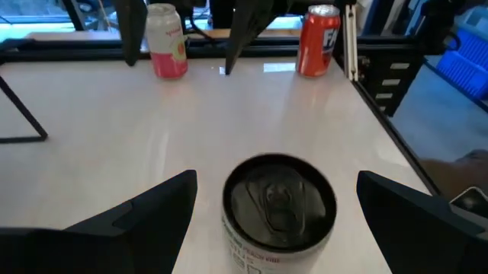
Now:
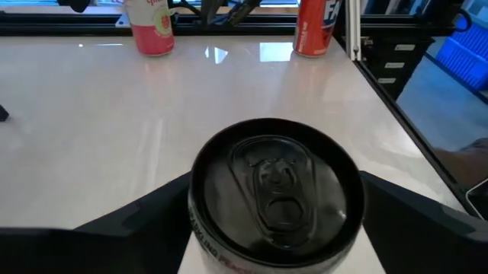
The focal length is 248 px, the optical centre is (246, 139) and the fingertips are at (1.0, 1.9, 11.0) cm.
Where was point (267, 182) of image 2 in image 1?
[272, 199]
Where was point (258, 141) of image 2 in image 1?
[266, 170]
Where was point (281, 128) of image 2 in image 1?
[283, 160]
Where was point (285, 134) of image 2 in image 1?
[286, 164]
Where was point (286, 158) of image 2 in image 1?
[285, 182]
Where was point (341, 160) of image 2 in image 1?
[323, 184]
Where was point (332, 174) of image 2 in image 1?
[317, 194]
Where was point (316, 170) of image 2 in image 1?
[306, 190]
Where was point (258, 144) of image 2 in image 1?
[266, 172]
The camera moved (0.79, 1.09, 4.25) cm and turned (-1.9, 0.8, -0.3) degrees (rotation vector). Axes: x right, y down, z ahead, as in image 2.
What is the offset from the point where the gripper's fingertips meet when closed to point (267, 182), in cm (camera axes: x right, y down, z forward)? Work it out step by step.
In image 1: (272, 199)
Lens distortion: small
Without the rotation = (272, 199) rotated by (1.9, -0.8, 0.3) degrees = (268, 190)
Parallax in y = 190 - 182 = 8 px, too small to triangulate
Depth by eye ≈ 8.5 cm
Right of the camera = (x - centre x) · depth / focal length = (267 - 246) · 8.5 / 248 = 0.7 cm
Down from the camera = (y - centre y) · depth / focal length = (182 - 139) · 8.5 / 248 = 1.5 cm
Offset = (right, down, depth) - fingertips = (0.7, 1.5, 8.5) - (1.0, 1.9, 11.0) = (-0.3, -0.4, -2.5) cm
Would closing now pinch that exact spot? maybe
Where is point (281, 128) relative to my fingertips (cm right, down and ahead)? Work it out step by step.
In image 1: (283, 160)
Lens distortion: small
Without the rotation = (283, 160) rotated by (1.9, -0.8, 0.3) degrees = (279, 152)
Parallax in y = 152 - 128 = 24 px
Pixels from centre = 152 - 139 = 13 px
Depth = (focal length · move down - pixels from centre · move ahead) / parallax = (248 · 1.09 - 13 · 4.25) / 24 = (270.32 - 55.25) / 24 = 215.07 / 24 = 9.0 cm
Right of the camera = (x - centre x) · depth / focal length = (281 - 246) · 9.0 / 248 = 1.3 cm
Down from the camera = (y - centre y) · depth / focal length = (128 - 139) · 9.0 / 248 = -0.4 cm
Offset = (right, down, depth) - fingertips = (1.3, -0.4, 9.0) - (1.0, 1.9, 11.0) = (0.3, -2.3, -2.0) cm
Would closing now pinch that exact spot? no
